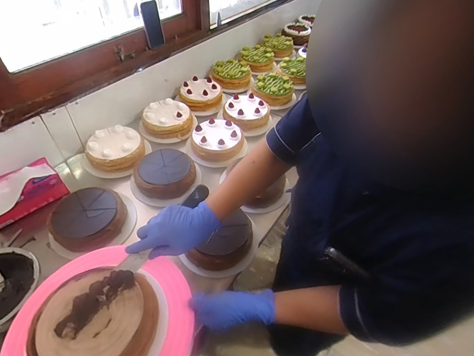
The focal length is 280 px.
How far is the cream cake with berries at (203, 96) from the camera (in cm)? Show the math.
Opposite edges: (178, 93), (222, 93)
Physical size ≈ 18.4 cm
Size in pixels = 222 − 178 = 44 px
Depth = focal length × physical size / size in pixels = 280 × 18.4 / 44 = 117.1 cm
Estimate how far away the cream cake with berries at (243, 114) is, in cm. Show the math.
Opposite edges: (222, 112), (270, 112)
Physical size ≈ 18.3 cm
Size in pixels = 270 − 222 = 48 px
Depth = focal length × physical size / size in pixels = 280 × 18.3 / 48 = 106.8 cm
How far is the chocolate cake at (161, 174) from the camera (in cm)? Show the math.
Opposite edges: (130, 178), (201, 177)
Physical size ≈ 21.8 cm
Size in pixels = √((201 − 130)² + (178 − 177)²) = 71 px
Depth = focal length × physical size / size in pixels = 280 × 21.8 / 71 = 86.0 cm
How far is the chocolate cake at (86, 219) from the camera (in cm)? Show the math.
Opposite edges: (46, 222), (136, 221)
Physical size ≈ 23.3 cm
Size in pixels = √((136 − 46)² + (222 − 221)²) = 90 px
Depth = focal length × physical size / size in pixels = 280 × 23.3 / 90 = 72.5 cm
